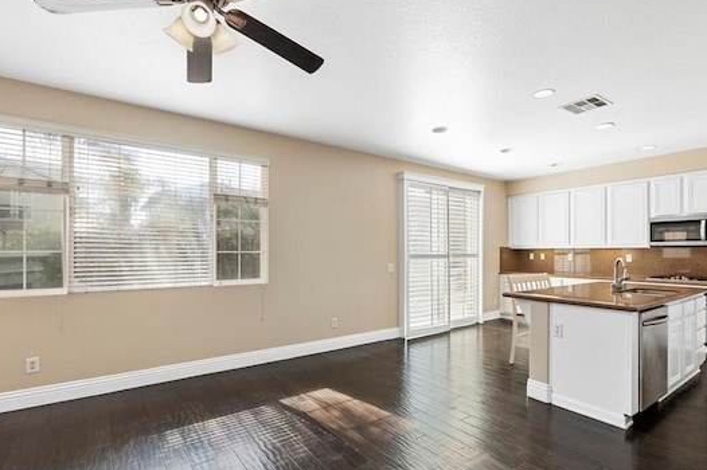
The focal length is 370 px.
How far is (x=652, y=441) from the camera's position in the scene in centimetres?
240

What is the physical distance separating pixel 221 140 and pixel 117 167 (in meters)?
1.03

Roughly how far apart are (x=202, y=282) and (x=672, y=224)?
6115 mm

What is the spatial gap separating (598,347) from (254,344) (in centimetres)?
347

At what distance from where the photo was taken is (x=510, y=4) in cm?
209

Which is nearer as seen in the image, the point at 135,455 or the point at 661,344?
the point at 135,455

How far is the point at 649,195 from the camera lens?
516 centimetres

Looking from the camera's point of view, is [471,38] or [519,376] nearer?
[471,38]

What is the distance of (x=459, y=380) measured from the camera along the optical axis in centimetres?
365

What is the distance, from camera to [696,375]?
3.63 m

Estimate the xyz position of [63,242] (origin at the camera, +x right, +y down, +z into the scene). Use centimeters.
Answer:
(-252, 7, 338)

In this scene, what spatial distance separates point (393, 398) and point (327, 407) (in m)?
0.61

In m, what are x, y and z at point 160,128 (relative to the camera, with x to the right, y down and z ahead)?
(-1.93, -1.07, 3.87)

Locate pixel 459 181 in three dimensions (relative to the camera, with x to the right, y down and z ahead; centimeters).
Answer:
(184, -90, 624)

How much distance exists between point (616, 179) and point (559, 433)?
466 centimetres

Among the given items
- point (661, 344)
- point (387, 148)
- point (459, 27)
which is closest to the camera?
point (459, 27)

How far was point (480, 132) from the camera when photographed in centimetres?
428

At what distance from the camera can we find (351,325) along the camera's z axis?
5083mm

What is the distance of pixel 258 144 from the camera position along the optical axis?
4432 mm

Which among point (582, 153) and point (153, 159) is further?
point (582, 153)

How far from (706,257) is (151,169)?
23.3 ft

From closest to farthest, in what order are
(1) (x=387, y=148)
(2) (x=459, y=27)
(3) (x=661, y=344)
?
(2) (x=459, y=27), (3) (x=661, y=344), (1) (x=387, y=148)

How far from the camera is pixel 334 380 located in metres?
3.75
